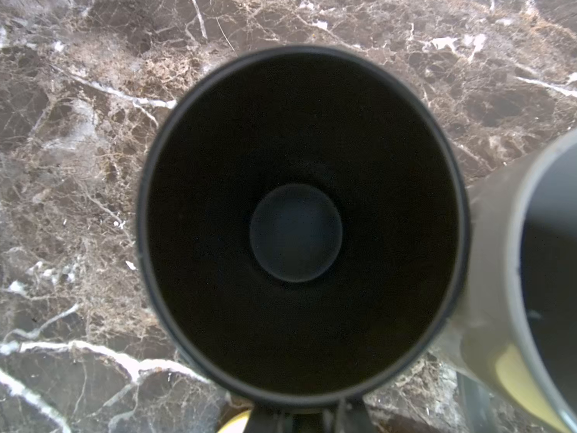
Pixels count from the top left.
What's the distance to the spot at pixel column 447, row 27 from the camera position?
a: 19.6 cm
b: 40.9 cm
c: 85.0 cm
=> a
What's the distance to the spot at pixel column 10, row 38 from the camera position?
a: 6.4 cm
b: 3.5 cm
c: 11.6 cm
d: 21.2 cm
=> d
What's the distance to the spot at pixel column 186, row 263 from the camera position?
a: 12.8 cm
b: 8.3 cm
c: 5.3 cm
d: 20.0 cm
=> b
